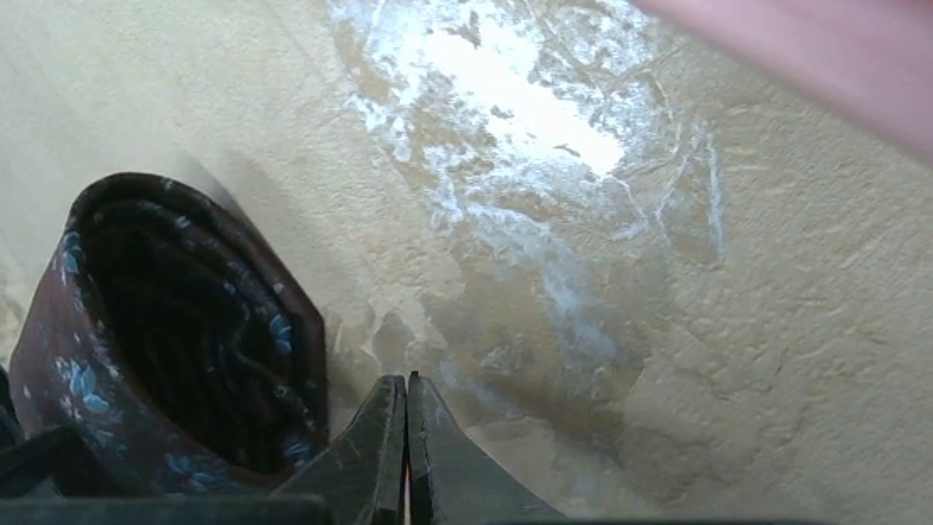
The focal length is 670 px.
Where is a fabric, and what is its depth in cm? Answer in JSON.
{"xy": [172, 340], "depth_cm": 19.9}
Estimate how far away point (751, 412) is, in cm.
12.4
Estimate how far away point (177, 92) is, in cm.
19.4
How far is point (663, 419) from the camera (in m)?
0.136
